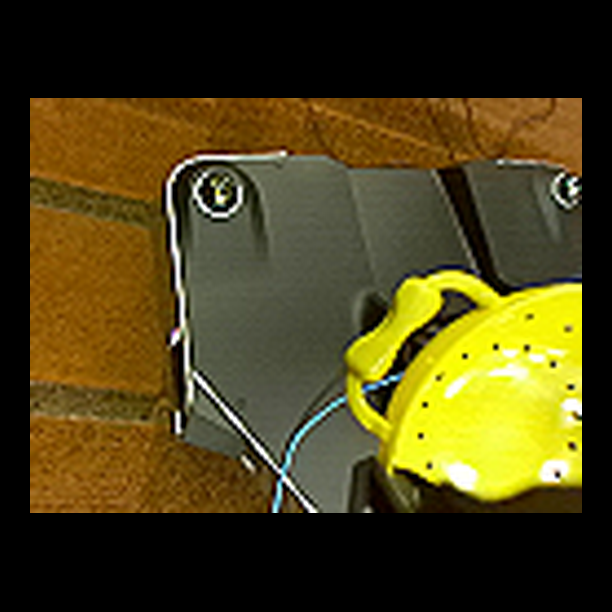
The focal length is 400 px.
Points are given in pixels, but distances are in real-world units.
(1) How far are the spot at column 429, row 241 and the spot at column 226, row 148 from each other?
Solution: about 17.2 inches
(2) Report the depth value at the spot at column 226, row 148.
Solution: about 30.2 inches
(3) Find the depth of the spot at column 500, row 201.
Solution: about 23.2 inches
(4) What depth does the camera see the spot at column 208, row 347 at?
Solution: about 15.9 inches
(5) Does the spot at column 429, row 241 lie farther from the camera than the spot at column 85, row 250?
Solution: no
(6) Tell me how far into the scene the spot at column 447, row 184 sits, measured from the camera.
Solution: about 23.8 inches
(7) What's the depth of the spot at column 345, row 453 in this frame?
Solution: about 16.4 inches
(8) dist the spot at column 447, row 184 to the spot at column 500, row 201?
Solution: about 3.2 inches
